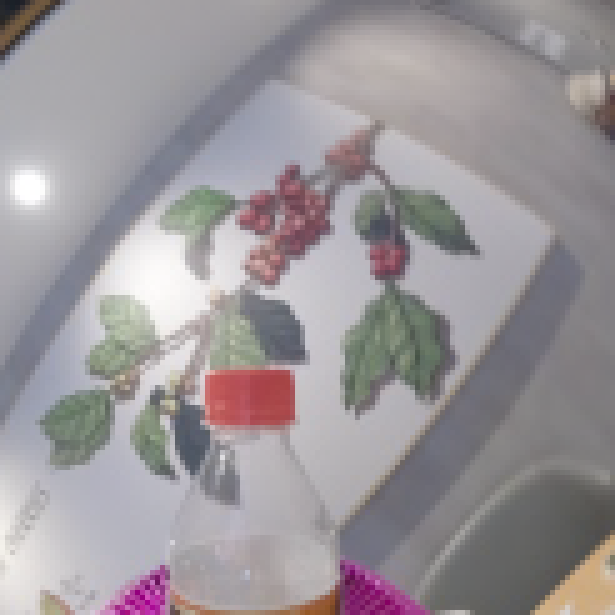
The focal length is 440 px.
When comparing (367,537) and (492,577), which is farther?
(367,537)

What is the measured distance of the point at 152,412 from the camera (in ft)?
4.286

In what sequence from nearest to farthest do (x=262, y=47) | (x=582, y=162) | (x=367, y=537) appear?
(x=367, y=537) → (x=582, y=162) → (x=262, y=47)

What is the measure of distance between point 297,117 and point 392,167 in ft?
1.400

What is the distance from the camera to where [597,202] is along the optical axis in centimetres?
130.4

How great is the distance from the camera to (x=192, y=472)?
48.00 inches

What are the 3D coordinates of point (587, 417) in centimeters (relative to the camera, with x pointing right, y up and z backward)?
(86.8, -27.9, -110.0)

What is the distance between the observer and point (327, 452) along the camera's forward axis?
1172mm

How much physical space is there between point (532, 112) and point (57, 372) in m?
2.127

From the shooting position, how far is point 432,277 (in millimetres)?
1278

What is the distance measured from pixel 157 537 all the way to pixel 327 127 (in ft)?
5.019

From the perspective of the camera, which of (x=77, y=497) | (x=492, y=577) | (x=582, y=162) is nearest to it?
(x=492, y=577)

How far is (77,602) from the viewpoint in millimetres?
1143

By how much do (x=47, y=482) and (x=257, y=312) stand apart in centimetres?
100.2

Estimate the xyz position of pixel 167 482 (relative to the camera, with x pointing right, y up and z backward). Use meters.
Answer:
(-0.429, -0.533, -1.224)

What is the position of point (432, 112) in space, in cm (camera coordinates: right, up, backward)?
(49.5, 77.0, -152.5)

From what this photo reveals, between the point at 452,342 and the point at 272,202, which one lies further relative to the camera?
the point at 272,202

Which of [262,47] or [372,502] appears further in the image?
[262,47]

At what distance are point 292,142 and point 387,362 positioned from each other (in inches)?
33.99

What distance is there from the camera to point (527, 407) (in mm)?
1146

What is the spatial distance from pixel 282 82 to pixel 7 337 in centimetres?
158.2

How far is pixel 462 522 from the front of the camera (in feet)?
3.534

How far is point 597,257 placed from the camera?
4.085ft
